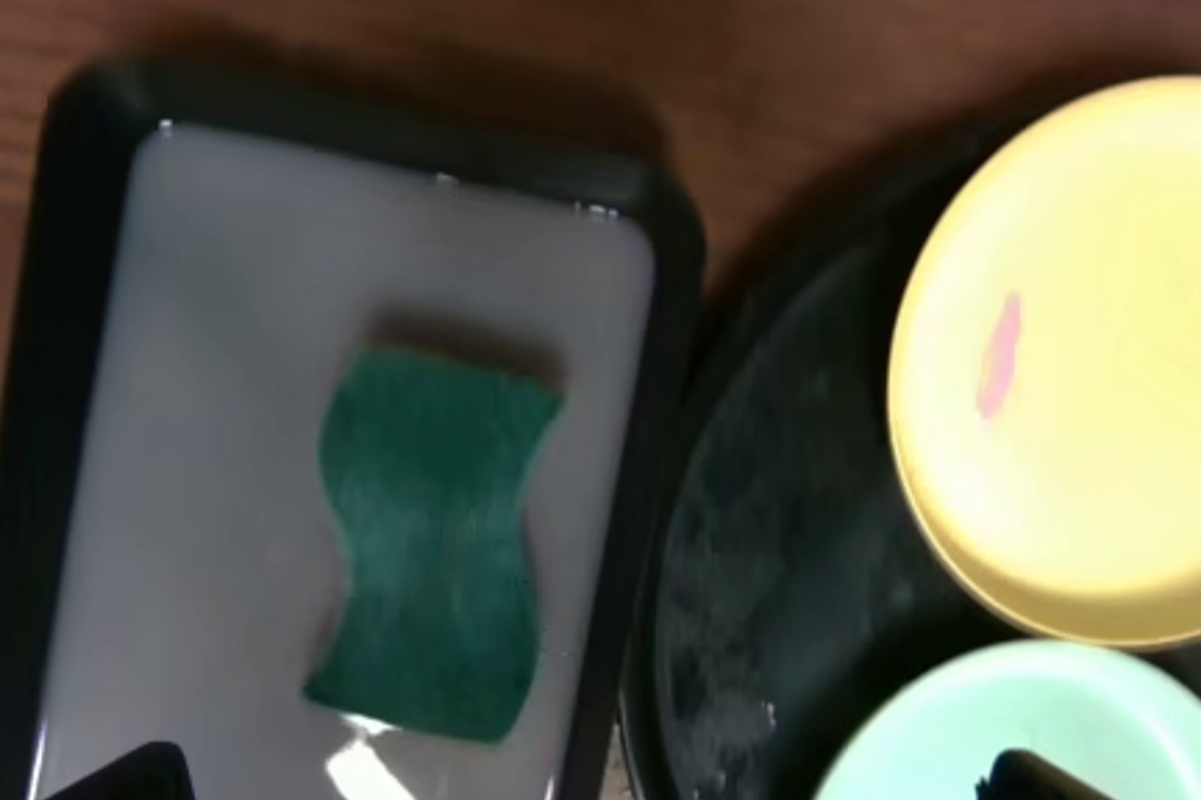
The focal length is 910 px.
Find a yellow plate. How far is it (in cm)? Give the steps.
Position in the image: (1166, 320)
Opposite edges: (1155, 81), (1155, 643)
Span in pixels = 643 - 81 = 562 px
True span ≈ 18.9 cm
Depth = focal length × true span / span in pixels = 910 × 18.9 / 562 = 30.6 cm
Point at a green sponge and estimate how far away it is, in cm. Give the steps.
Position in the image: (435, 420)
Opposite edges: (414, 729), (444, 356)
Span in pixels = √((444 - 414)² + (729 - 356)²) = 374 px
True span ≈ 11.3 cm
Depth = focal length × true span / span in pixels = 910 × 11.3 / 374 = 27.5 cm
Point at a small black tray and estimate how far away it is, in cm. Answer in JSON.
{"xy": [807, 609], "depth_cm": 31.6}
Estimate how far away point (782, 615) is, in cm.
31.5
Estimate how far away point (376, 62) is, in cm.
29.0
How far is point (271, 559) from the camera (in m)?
0.294
